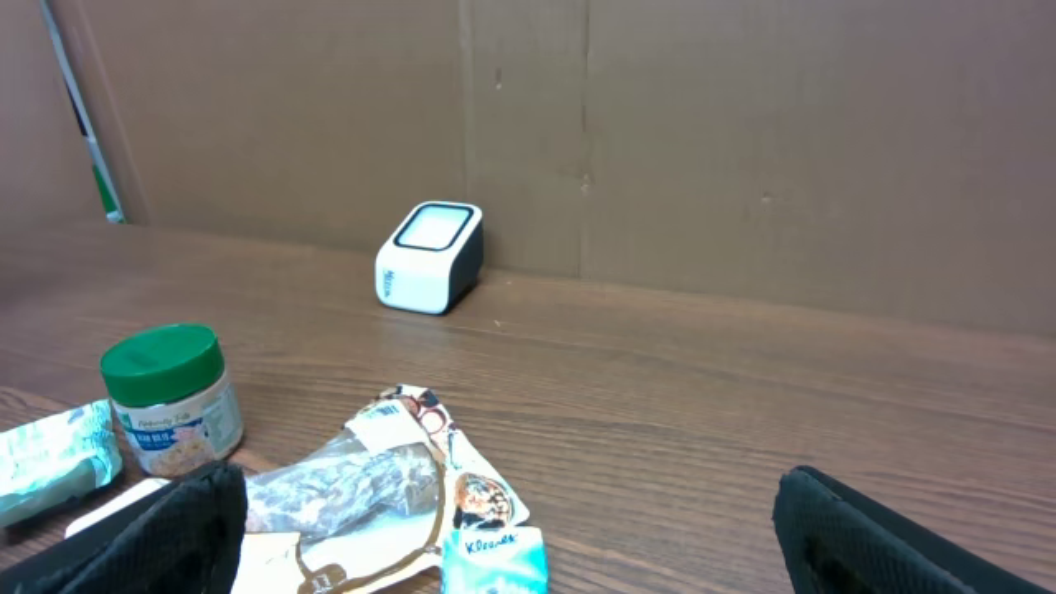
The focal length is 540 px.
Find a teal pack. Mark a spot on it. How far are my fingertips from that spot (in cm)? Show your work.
Where the fingertips would meet: pixel (522, 491), depth ~ 9.5 cm
Teal pack: pixel (492, 558), depth ~ 26.6 cm
Forward = object depth - fingertip depth = 26.6 - 9.5 = 17.1 cm
Right of the fingertips ~ -1.5 cm
Down from the fingertips ~ 9.7 cm
Distance = sqrt(forward**2 + right**2 + down**2) = sqrt(17.1**2 + (-1.5)**2 + 9.7**2) = 19.7 cm
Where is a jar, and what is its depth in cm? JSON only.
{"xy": [162, 370], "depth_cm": 32.7}
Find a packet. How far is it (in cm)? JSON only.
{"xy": [353, 517], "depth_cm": 30.2}
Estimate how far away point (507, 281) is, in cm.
65.5
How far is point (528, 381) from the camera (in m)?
0.457
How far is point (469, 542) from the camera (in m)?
0.277
